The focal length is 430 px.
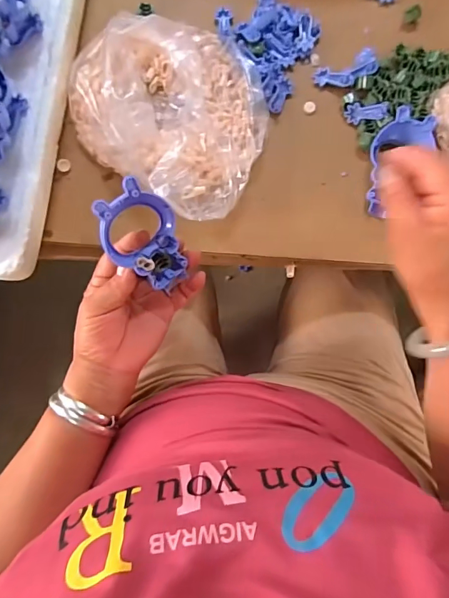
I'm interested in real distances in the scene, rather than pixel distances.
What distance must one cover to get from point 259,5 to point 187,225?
254 mm

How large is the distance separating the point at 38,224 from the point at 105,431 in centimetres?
20.5

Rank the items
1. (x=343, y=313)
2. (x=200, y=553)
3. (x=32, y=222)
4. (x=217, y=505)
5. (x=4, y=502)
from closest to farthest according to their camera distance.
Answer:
1. (x=200, y=553)
2. (x=217, y=505)
3. (x=4, y=502)
4. (x=32, y=222)
5. (x=343, y=313)

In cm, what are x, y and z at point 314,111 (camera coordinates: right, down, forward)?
(9.5, -19.9, 45.3)

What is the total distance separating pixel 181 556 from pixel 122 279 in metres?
0.208

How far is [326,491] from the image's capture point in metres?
0.235

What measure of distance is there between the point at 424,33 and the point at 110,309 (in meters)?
0.441

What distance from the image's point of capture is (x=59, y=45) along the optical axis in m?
0.417

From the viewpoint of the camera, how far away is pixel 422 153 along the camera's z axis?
29.0 centimetres

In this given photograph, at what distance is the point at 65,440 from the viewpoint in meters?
0.348

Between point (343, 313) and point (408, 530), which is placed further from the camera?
point (343, 313)

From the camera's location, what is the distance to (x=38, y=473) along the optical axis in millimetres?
335

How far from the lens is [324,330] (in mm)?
489

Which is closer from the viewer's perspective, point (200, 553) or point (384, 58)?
point (200, 553)

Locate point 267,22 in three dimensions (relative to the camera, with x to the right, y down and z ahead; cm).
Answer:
(4.5, -29.3, 45.2)

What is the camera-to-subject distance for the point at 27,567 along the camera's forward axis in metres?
0.224

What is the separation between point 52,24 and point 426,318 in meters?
0.440

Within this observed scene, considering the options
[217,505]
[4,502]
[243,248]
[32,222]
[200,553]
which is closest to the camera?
[200,553]

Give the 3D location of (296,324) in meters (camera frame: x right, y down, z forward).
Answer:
(0.089, 0.031, 0.526)

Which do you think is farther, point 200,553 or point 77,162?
point 77,162

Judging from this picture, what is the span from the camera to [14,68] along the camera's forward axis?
16.50 inches

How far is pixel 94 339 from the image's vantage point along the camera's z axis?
13.76 inches

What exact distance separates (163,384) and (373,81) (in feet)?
1.247
